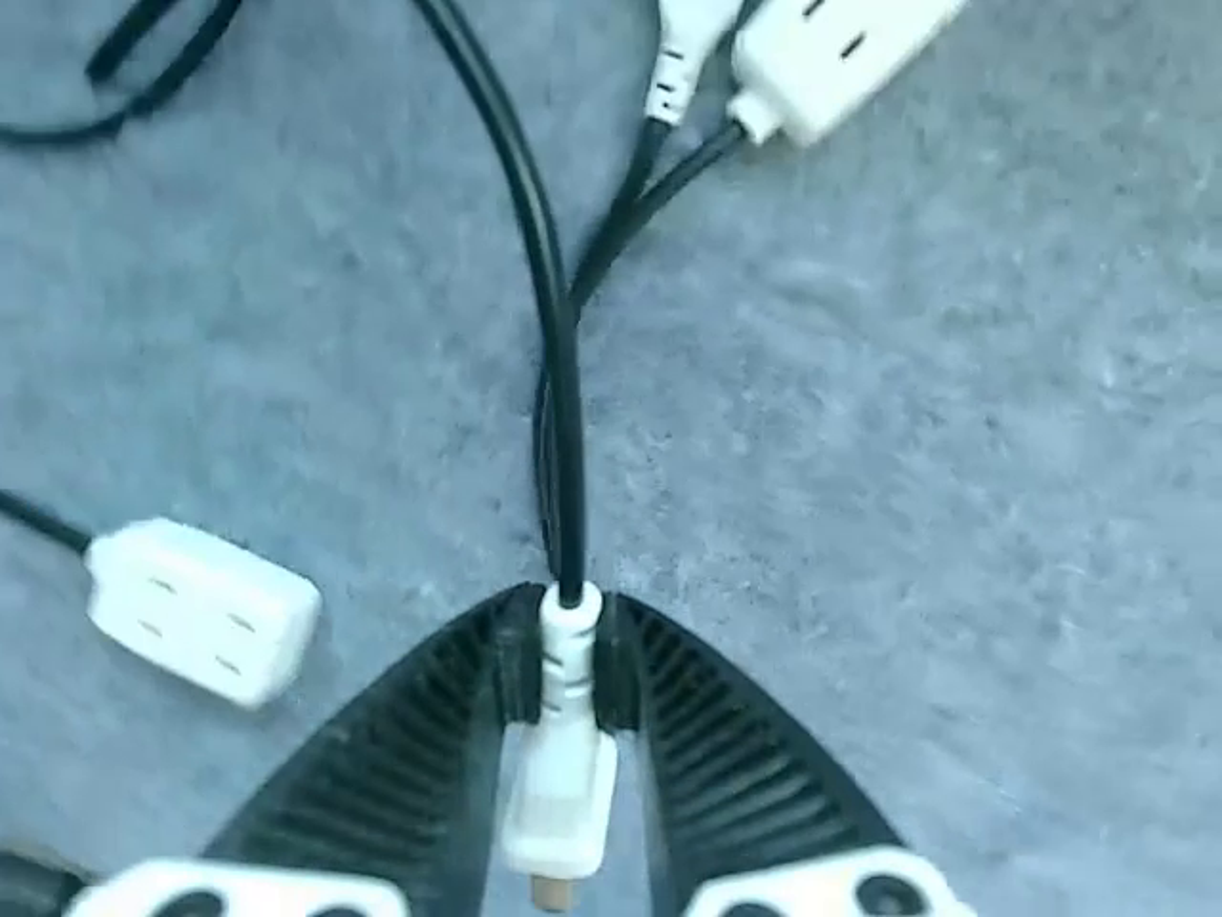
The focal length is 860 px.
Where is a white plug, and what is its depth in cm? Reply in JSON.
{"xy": [218, 616], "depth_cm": 21.5}
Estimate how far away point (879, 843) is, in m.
0.08
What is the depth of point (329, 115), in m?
0.21
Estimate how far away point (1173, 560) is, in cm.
22.0
